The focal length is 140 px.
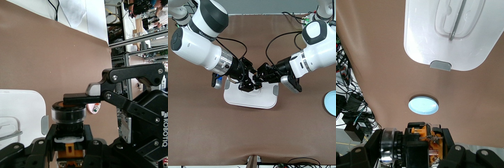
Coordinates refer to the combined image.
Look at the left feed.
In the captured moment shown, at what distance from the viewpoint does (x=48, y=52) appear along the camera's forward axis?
27.40 inches

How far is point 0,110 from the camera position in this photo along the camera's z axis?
343mm

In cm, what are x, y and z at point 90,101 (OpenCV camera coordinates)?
(0.6, 1.8, 14.5)

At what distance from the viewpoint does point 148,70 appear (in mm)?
154

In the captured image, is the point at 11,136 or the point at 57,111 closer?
the point at 57,111

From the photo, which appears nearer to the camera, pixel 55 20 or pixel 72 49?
pixel 55 20

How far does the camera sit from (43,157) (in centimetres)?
9.0

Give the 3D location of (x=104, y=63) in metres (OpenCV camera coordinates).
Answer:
(0.181, -0.185, 1.239)

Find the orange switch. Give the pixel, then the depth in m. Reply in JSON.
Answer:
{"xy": [68, 114], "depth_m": 0.125}

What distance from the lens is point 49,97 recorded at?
26.69 inches

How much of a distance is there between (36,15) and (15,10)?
0.109 m

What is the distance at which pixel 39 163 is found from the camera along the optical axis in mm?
84

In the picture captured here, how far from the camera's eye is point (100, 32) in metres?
1.237

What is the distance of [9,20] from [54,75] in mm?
311

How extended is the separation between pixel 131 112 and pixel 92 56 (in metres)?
0.953

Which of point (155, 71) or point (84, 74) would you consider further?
point (84, 74)

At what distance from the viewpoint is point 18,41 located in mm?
560
